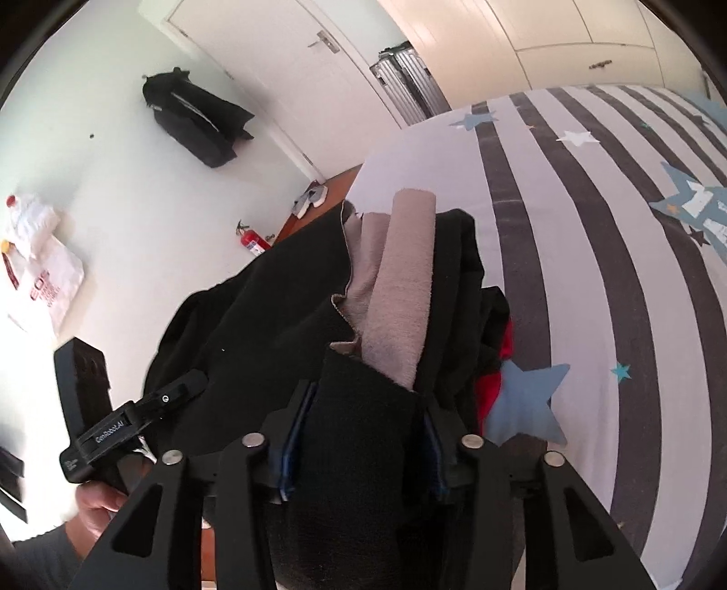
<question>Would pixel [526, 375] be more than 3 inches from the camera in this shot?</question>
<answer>Yes</answer>
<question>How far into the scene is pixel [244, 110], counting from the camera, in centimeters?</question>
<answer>About 124.4 centimeters</answer>
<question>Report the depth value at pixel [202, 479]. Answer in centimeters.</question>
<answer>About 6.2 centimeters</answer>
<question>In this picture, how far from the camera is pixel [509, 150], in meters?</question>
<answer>About 0.345 meters</answer>
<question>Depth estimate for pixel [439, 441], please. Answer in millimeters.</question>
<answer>About 77 millimeters</answer>
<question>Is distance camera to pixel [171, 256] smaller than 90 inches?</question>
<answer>Yes</answer>
